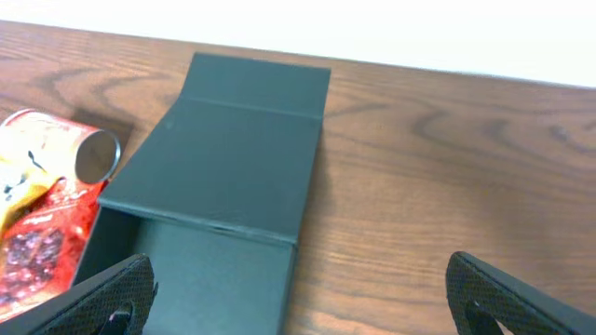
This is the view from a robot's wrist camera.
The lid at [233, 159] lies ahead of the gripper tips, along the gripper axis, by 24 centimetres.
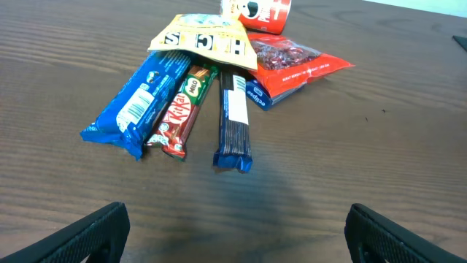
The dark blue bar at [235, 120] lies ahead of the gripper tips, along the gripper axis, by 15 centimetres.
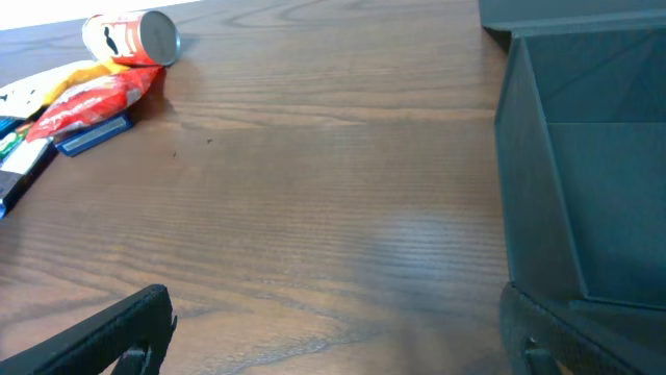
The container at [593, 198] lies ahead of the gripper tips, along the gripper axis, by 13 centimetres.
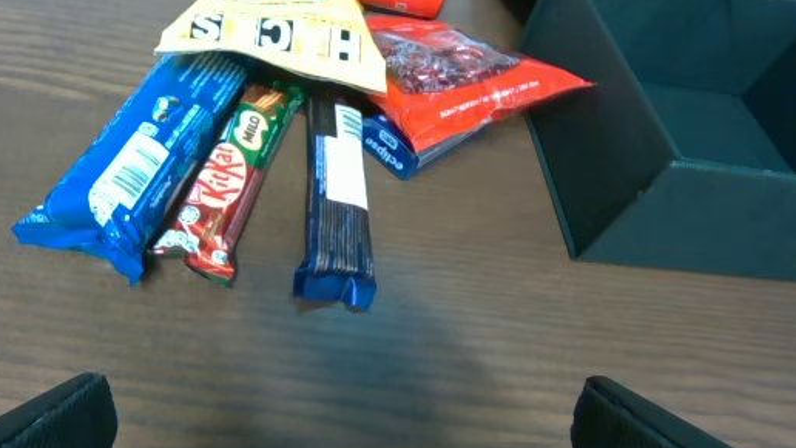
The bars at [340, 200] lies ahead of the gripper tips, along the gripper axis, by 15 centimetres.
